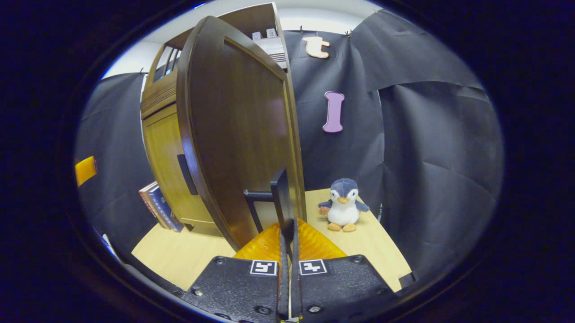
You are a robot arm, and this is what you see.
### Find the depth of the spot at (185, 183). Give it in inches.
4.0 in

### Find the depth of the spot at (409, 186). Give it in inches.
6.7 in

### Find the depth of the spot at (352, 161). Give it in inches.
9.9 in

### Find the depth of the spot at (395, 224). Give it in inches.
7.8 in

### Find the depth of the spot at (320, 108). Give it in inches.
8.7 in

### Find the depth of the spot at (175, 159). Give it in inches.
3.7 in

